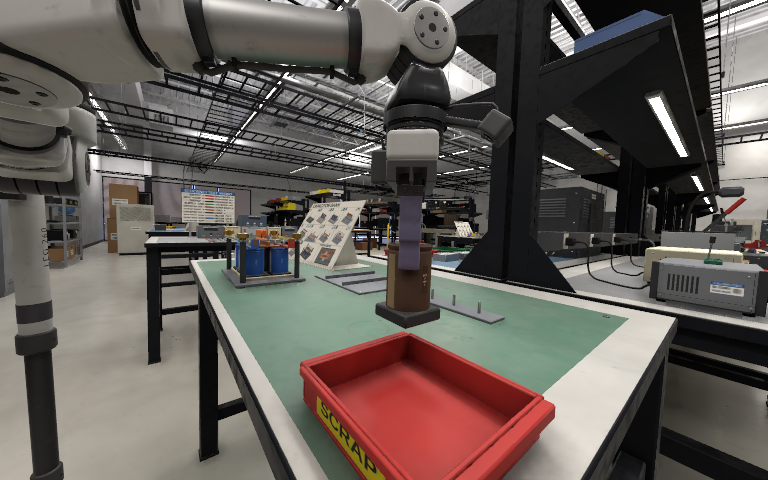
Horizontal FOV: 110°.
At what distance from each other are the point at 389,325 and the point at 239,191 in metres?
14.946

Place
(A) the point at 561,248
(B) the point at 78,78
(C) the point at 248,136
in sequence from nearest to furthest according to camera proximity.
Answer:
(B) the point at 78,78 → (A) the point at 561,248 → (C) the point at 248,136

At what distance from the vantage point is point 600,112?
1050mm

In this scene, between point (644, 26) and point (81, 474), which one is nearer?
point (644, 26)

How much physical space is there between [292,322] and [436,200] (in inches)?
363.48

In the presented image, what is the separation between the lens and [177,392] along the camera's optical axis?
1.571 m

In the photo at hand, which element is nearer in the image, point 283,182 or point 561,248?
point 561,248

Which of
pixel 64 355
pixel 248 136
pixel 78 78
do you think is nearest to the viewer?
pixel 78 78

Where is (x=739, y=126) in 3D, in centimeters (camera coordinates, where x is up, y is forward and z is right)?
(269.3, 641.1, 843.5)

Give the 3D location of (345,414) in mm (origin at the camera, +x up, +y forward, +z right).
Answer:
(-127, 196, -28)

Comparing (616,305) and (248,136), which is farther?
(248,136)

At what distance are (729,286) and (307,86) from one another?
16.711 ft

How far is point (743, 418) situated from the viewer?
4.928ft

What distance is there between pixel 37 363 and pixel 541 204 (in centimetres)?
223.3

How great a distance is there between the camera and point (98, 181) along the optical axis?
9.881 metres

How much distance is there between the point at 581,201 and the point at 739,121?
9616 mm

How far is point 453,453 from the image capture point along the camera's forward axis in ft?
0.664

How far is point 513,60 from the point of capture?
87.4 centimetres

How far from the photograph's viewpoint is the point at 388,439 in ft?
0.701

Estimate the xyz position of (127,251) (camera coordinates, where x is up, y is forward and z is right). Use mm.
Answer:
(-297, 6981, -6627)

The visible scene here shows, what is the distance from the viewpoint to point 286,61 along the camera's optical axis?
25.7cm

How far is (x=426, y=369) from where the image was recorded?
319 millimetres

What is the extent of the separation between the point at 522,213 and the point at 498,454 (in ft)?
2.666
